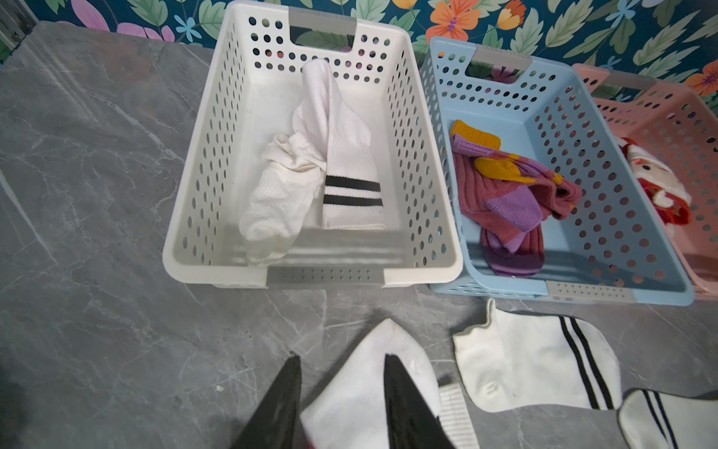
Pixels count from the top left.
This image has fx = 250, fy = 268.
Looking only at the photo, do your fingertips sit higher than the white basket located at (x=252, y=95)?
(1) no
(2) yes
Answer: (1) no
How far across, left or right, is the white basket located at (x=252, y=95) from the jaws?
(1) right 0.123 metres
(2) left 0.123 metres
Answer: (2) left 0.123 metres
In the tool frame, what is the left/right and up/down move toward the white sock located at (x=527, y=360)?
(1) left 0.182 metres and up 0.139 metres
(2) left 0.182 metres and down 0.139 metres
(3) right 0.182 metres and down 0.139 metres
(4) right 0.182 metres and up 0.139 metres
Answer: (3) right 0.182 metres and down 0.139 metres
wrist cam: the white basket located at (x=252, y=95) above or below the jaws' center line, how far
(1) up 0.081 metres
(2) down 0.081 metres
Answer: (1) up 0.081 metres
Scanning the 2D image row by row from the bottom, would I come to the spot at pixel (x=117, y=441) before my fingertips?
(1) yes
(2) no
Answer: (1) yes
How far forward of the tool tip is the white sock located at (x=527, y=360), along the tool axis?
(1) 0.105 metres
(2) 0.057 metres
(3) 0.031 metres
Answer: (1) 0.105 metres
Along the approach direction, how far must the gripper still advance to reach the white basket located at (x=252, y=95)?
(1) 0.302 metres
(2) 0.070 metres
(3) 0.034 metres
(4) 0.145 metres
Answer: (1) 0.302 metres
